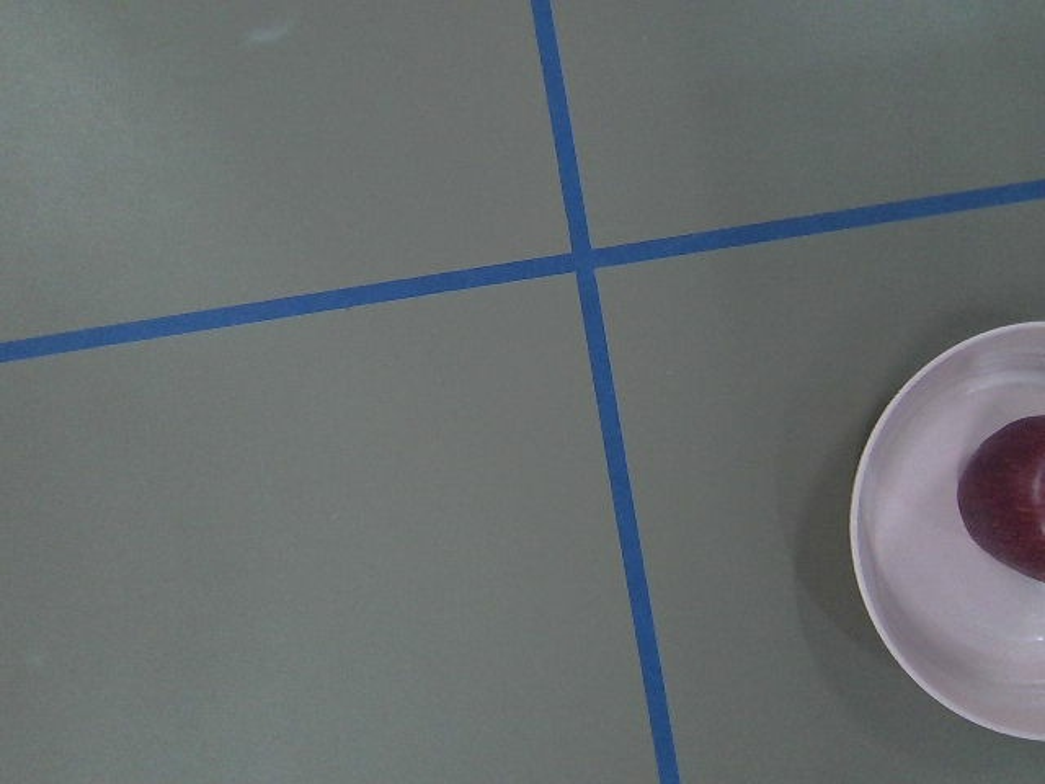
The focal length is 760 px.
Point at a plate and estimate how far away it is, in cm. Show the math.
Location: (915, 539)
Opposite edges: (947, 351), (947, 706)
Span in the image = 706 - 351 = 355 px
Actual span ≈ 16.8 cm
Depth = focal length · actual span / span in the image = 760 · 16.8 / 355 = 36.0 cm
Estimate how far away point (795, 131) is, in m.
0.394
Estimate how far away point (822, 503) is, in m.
0.386
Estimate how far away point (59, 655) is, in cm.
37.9
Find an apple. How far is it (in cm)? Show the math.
Location: (1013, 512)
Opposite edges: (1000, 430), (1000, 561)
Span in the image = 561 - 430 = 131 px
Actual span ≈ 6.0 cm
Depth = focal length · actual span / span in the image = 760 · 6.0 / 131 = 34.8 cm
